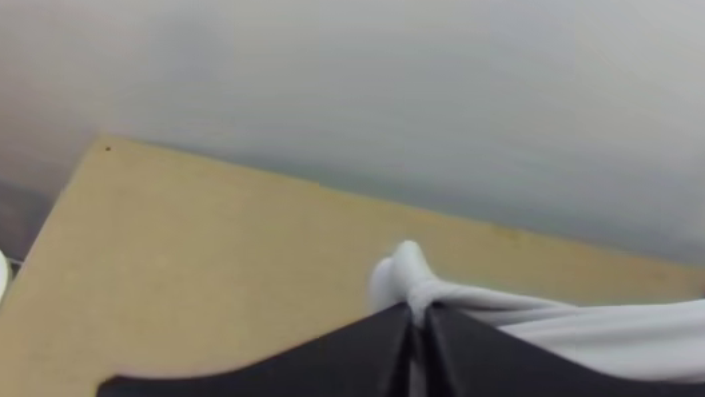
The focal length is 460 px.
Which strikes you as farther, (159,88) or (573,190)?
(573,190)

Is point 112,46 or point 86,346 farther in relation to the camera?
point 112,46

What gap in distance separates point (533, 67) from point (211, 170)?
1.378 ft

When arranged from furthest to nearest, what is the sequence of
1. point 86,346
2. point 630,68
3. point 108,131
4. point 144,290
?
point 108,131
point 630,68
point 144,290
point 86,346

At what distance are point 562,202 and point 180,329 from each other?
544 millimetres

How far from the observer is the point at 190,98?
0.55 m

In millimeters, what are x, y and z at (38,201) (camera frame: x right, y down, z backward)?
(-564, 6, -682)

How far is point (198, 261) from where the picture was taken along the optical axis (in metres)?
0.47

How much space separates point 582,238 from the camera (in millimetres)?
686

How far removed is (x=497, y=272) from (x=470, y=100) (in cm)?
22.1

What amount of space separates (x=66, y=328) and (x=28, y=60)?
1.270 ft

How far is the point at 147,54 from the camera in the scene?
20.15 inches

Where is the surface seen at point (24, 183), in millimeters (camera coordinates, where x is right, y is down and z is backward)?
(-578, -23, -657)

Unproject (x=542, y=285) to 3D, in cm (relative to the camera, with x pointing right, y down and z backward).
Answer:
(25.0, 11.7, -56.8)

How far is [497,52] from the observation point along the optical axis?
1.622 ft

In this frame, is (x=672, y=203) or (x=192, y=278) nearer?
(x=192, y=278)

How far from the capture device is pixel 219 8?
1.556ft

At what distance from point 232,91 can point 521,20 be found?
351 mm

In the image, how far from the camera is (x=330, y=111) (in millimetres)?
558

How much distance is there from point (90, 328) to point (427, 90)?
0.46 m

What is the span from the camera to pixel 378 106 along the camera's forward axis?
0.55m

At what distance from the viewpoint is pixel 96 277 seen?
425 millimetres

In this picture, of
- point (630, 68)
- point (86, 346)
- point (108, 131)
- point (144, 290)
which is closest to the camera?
point (86, 346)
